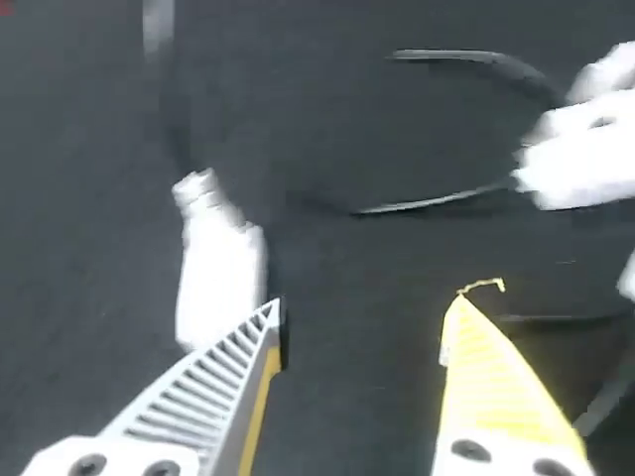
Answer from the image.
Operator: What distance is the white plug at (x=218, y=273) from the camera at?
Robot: 19.0 cm.
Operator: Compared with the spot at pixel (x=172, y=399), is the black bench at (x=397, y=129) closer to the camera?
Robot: No.
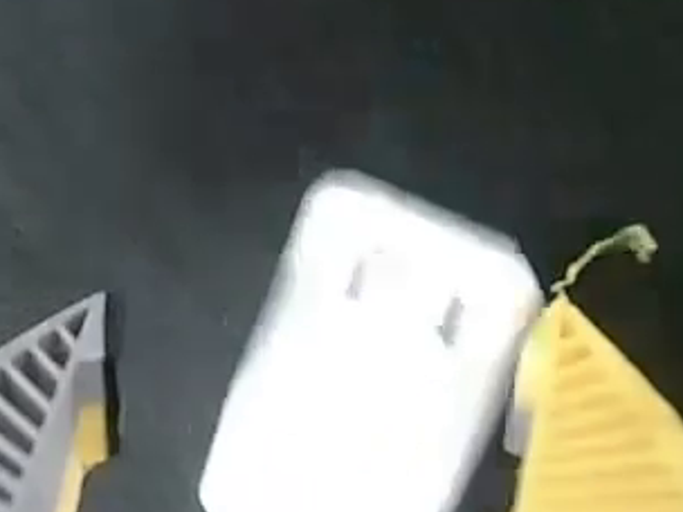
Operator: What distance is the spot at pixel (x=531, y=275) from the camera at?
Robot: 14.5 cm.
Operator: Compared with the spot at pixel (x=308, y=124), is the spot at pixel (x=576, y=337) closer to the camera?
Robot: Yes.
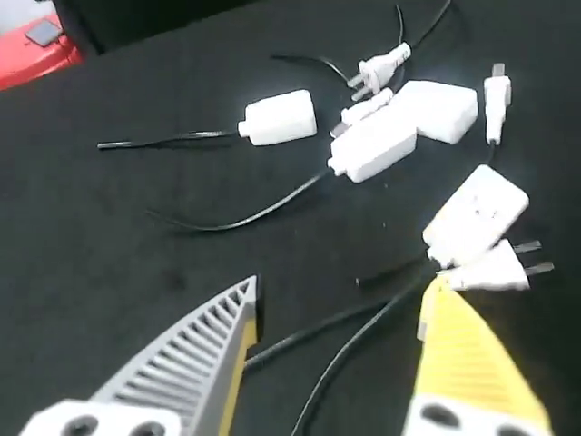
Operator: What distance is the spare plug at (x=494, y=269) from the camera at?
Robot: 20.4 cm.
